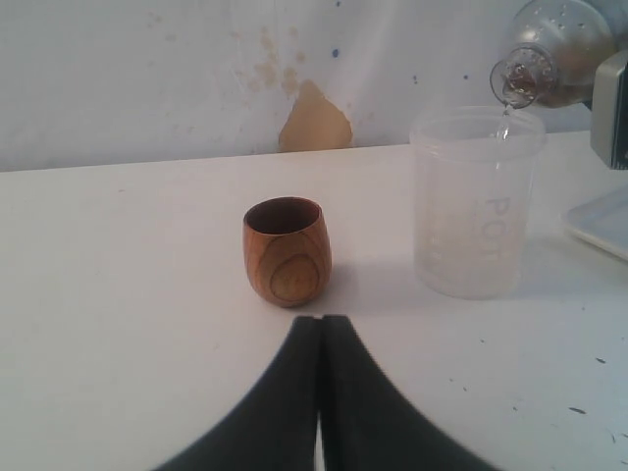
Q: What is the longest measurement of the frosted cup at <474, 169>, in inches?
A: 6.4 inches
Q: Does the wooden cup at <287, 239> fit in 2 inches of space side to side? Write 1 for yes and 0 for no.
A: 0
